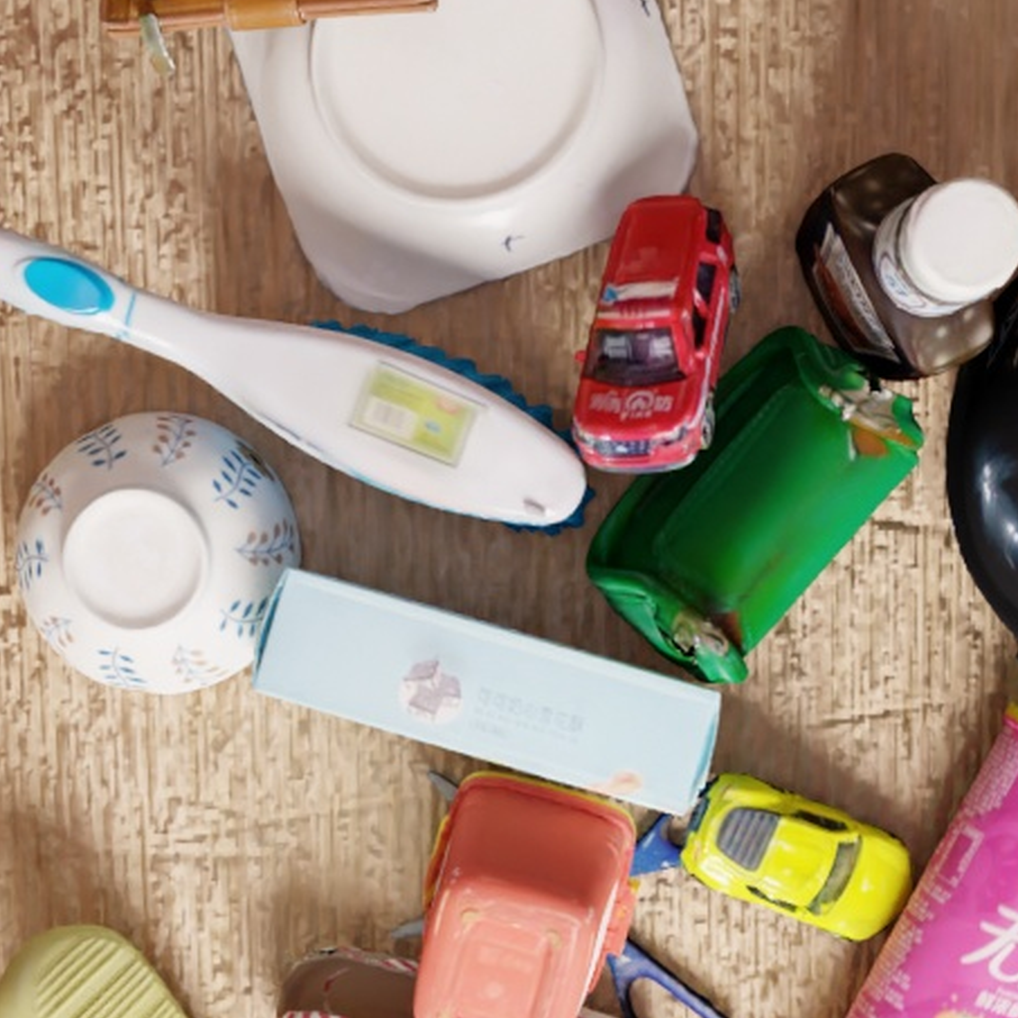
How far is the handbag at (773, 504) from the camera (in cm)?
76.9
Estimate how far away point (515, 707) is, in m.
0.769
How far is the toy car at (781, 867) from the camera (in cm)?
81.5
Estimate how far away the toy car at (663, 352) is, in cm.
77.0
